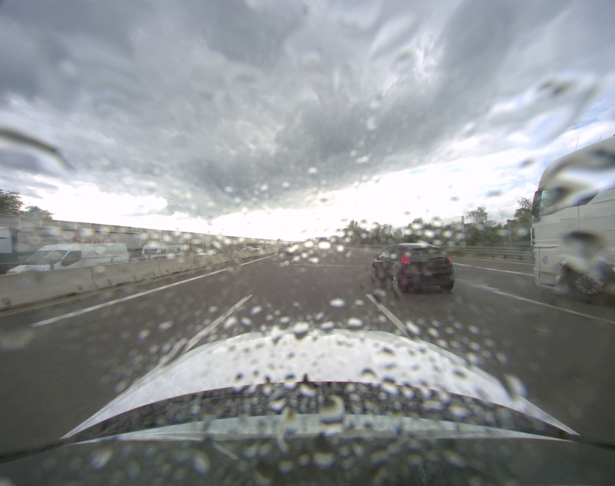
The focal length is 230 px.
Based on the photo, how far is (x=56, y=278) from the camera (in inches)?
260

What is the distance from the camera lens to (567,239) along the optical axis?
224 inches

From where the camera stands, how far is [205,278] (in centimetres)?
1068

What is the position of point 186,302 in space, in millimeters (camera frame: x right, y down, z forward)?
(-3425, 1643, 6269)

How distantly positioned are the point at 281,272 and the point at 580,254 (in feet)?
35.3

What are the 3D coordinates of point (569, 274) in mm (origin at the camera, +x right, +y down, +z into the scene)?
(6266, 780, 5603)

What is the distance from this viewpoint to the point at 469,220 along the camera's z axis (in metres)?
60.6

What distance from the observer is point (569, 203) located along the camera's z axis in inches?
215

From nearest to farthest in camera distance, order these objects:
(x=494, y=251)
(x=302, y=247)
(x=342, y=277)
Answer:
(x=342, y=277) → (x=494, y=251) → (x=302, y=247)

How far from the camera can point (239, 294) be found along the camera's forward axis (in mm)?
7162

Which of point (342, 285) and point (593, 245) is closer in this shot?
point (593, 245)

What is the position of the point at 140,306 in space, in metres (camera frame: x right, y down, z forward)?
(-4.39, 1.64, 5.92)

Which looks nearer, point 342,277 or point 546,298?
point 546,298

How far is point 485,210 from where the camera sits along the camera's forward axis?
5443cm

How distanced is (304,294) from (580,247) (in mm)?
6828

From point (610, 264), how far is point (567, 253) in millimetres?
810

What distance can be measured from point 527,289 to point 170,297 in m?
10.6

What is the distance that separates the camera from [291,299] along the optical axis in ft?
20.7

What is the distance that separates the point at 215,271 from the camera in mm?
13820

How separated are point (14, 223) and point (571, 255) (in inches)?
1767

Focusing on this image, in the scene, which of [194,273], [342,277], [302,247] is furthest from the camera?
[302,247]

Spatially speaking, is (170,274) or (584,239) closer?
(584,239)

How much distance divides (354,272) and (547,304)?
729 cm
